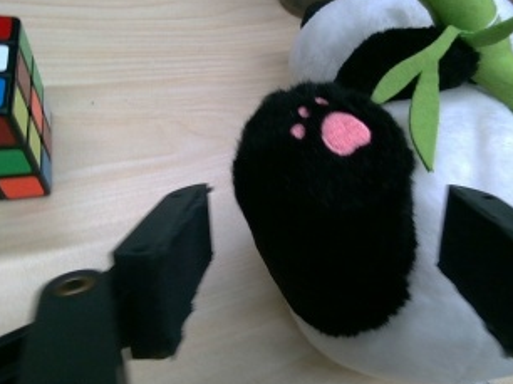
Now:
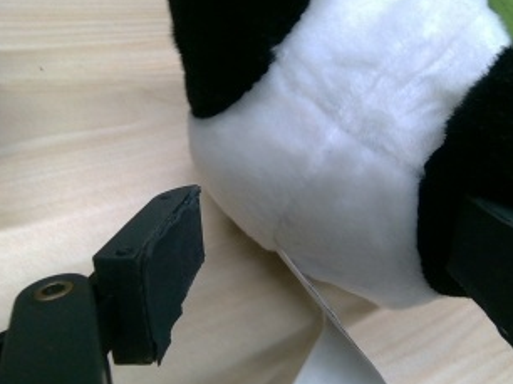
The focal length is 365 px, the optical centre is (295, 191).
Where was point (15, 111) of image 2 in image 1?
[71, 141]
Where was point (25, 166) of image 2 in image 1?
[80, 192]
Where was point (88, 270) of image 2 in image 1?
hidden
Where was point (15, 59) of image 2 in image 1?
[71, 93]
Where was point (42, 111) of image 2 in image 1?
[94, 142]
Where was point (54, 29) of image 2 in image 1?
[103, 65]
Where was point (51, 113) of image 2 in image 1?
[101, 143]
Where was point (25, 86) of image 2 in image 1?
[79, 118]
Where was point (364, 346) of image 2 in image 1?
hidden
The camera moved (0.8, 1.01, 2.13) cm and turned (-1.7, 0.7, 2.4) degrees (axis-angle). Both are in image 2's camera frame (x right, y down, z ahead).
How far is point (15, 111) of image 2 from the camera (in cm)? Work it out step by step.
In image 1: (71, 141)
Lens distortion: small
Corrected for the turn = (71, 141) rotated by (1.7, -0.7, -2.4) degrees = (62, 139)
Parallax in x = 62 - 15 = 47 px
Pixels from centre = 62 - 295 = -233 px
Depth = (focal length × move right - pixels from centre × move ahead) / parallax = (365 × 0.8 - (-233) × 2.13) / 47 = (292 - (-496.29)) / 47 = 788.29 / 47 = 16.8 cm
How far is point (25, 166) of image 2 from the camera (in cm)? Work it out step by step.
In image 1: (80, 192)
Lens distortion: small
Corrected for the turn = (80, 192) rotated by (1.7, -0.7, -2.4) degrees = (74, 190)
Parallax in x = 74 - 25 = 49 px
Pixels from centre = 74 - 295 = -221 px
Depth = (focal length × move right - pixels from centre × move ahead) / parallax = (365 × 0.8 - (-221) × 2.13) / 49 = (292 - (-470.73)) / 49 = 762.73 / 49 = 15.6 cm
